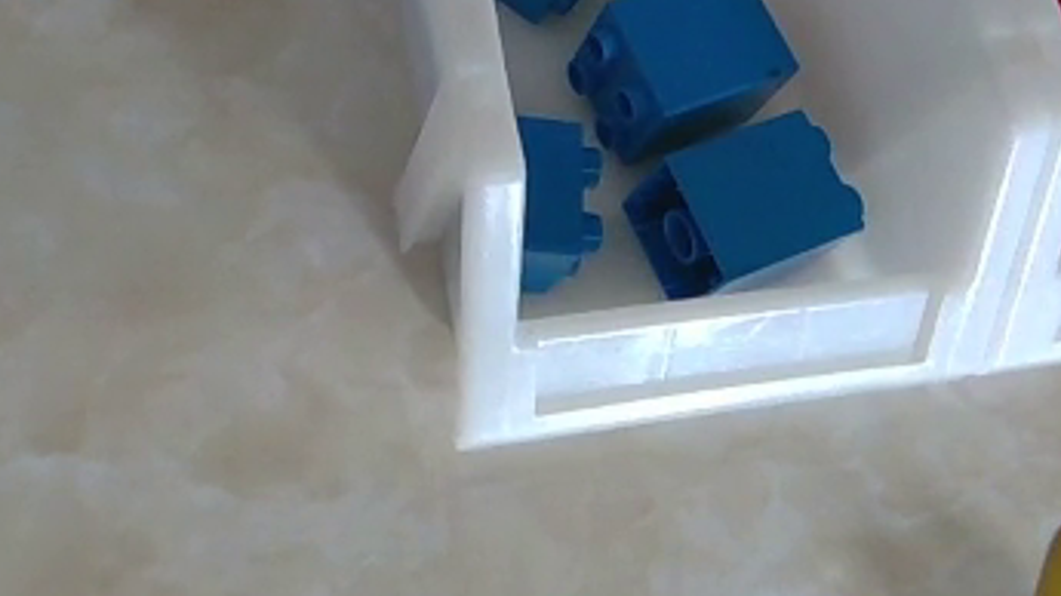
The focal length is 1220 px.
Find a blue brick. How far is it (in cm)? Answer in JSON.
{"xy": [678, 62], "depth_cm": 28.4}
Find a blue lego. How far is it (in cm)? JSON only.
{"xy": [733, 204], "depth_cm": 27.1}
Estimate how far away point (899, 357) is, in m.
0.262
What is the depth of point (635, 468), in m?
0.278
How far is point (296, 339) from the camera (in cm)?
27.7
